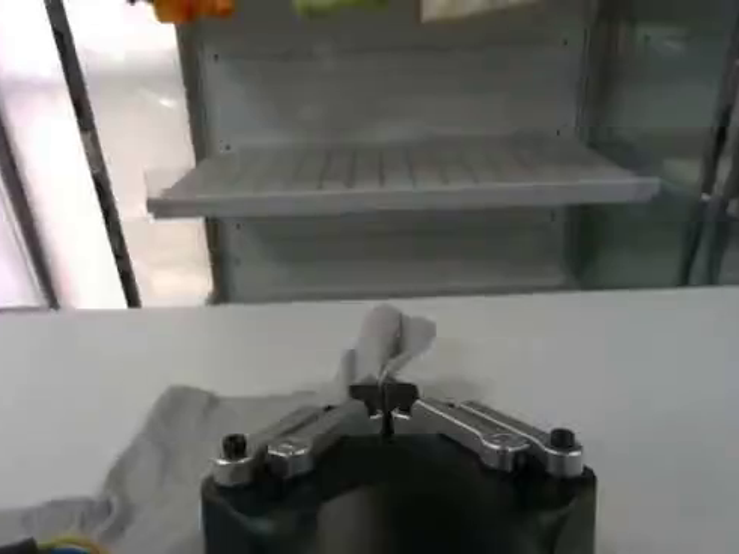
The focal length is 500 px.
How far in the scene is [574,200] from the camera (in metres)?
0.870

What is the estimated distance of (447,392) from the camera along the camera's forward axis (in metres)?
0.269

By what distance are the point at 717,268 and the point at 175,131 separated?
1198 millimetres

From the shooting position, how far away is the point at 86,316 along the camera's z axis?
1.188 ft

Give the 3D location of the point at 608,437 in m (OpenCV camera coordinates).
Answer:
(0.113, 0.076, 0.233)

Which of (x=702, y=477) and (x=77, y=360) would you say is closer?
(x=702, y=477)

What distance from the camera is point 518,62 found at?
1.133m

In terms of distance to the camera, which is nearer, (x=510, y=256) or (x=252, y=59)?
(x=252, y=59)

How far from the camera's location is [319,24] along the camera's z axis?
1.111 metres

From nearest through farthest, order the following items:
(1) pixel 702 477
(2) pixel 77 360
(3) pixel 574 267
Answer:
1. (1) pixel 702 477
2. (2) pixel 77 360
3. (3) pixel 574 267

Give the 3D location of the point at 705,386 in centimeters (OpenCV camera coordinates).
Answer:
(18.1, 5.9, 26.6)

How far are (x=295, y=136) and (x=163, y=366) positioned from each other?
0.993 m

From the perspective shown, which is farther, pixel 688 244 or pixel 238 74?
pixel 238 74

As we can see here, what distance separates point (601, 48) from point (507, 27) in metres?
0.209

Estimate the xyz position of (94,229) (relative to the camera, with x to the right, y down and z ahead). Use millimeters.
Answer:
(-873, -150, 1574)

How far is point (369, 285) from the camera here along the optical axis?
4.371 ft

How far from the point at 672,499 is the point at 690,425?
5.3cm

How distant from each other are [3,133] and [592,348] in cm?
174.9

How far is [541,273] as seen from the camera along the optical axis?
130.5cm

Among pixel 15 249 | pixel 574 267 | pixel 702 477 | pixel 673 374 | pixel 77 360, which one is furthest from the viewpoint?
pixel 15 249

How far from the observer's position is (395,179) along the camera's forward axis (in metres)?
0.921

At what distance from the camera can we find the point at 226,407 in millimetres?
246

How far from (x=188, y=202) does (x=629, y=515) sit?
32.71 inches
